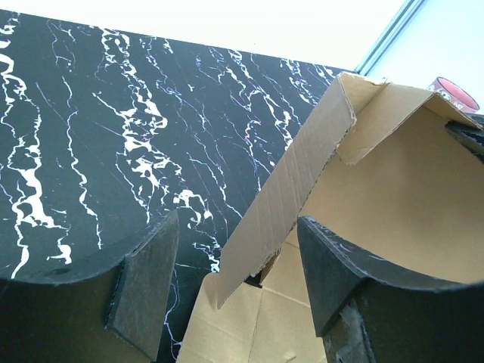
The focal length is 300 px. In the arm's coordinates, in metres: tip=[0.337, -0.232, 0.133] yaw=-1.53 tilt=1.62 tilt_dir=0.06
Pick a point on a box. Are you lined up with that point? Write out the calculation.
Box: pixel (373, 165)
Where the gripper would land if it went straight down: (180, 307)
Offset right in the image ≈ 0.119 m
Offset up in the image ≈ 0.089 m
Image right, in the arm's axes = (cos(yaw), sin(yaw)) = (cos(-1.53), sin(-1.53)) = (0.041, -0.999)
Image up, in the arm's axes = (-sin(yaw), cos(yaw)) = (0.999, 0.041)
Move = offset right · image right + offset up · image up = 0.119 · (0.041, -0.999) + 0.089 · (0.999, 0.041) = (0.094, -0.115) m
Target = tip + move = (0.337, -0.232) + (0.094, -0.115) = (0.431, -0.347) m
Distance to move = √(0.094² + (-0.115)²) = 0.149 m
Lined up (within 0.02 m)? 0.149 ≥ 0.02, so no
